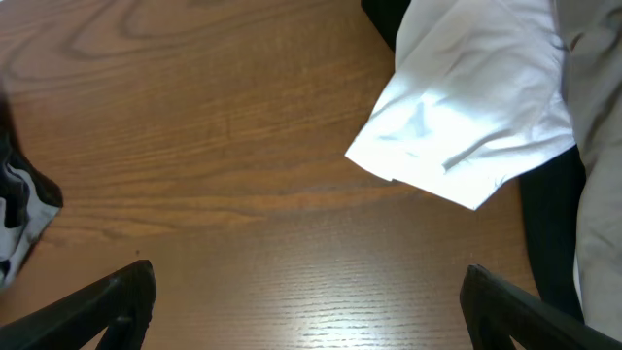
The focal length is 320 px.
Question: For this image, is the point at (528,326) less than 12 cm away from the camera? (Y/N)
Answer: Y

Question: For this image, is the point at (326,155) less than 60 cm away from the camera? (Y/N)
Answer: Y

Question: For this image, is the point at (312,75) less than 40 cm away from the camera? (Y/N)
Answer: Y

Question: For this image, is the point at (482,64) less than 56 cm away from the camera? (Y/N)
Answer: Y

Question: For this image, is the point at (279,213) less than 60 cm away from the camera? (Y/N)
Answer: Y

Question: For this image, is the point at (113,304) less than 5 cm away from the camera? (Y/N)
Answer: N

